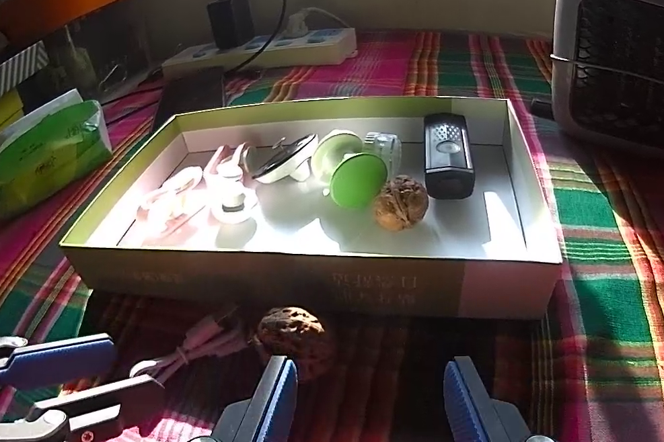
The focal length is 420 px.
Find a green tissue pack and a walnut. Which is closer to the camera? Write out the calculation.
Green tissue pack: pixel (46, 156), depth ≈ 27.7 cm
Walnut: pixel (401, 203), depth ≈ 19.5 cm
Compare the depths: 19.5 < 27.7
Closer: walnut
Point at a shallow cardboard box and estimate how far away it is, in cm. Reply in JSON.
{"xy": [531, 189], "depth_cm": 18.6}
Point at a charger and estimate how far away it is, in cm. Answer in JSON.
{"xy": [229, 22], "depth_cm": 42.2}
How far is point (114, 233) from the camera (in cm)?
22.6
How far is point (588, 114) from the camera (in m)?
0.239
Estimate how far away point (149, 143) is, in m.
0.249
